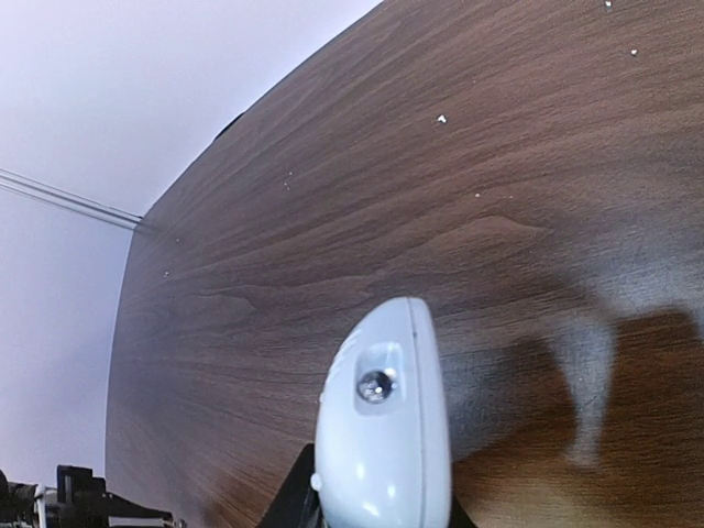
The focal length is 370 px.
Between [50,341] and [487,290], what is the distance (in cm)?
83.9

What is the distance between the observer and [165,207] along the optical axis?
565mm

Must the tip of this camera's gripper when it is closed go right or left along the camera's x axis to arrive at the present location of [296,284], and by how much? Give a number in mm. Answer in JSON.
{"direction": "left", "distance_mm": 41}

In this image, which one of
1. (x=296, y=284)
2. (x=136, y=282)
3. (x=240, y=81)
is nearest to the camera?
(x=296, y=284)

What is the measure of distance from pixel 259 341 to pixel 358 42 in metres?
0.249

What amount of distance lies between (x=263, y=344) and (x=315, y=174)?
12.4 cm

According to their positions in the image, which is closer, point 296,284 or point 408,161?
point 408,161

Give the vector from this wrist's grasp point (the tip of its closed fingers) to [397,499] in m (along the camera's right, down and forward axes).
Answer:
(0.005, -0.015, -0.039)

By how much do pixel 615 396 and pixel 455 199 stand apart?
109 millimetres

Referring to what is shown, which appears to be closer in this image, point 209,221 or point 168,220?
point 209,221

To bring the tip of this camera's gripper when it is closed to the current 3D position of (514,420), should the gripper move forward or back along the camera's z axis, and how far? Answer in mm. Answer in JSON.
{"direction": "forward", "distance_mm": 30}

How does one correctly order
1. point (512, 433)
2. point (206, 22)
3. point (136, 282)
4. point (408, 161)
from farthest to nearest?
point (136, 282)
point (206, 22)
point (408, 161)
point (512, 433)

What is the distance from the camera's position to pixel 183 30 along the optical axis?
32.0 cm

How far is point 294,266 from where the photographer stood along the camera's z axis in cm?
24.4

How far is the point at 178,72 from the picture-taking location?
37.8 cm

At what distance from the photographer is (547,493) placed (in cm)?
10.4

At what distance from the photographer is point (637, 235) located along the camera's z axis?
10.7 centimetres

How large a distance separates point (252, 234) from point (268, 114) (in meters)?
0.137

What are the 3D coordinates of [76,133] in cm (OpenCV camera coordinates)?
(-46.8, -21.4, 47.4)

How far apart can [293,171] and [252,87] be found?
0.674 ft

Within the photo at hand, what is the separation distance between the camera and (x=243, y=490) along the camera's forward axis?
224mm

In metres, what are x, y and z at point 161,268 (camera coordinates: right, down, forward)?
(-0.283, 0.010, 0.488)

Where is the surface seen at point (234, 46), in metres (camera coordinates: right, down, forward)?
(-0.134, -0.236, 0.348)

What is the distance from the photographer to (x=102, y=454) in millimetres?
597

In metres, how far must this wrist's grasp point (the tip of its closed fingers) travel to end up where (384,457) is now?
0.040

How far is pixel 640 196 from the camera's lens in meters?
0.108

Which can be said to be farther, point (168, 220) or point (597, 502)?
point (168, 220)
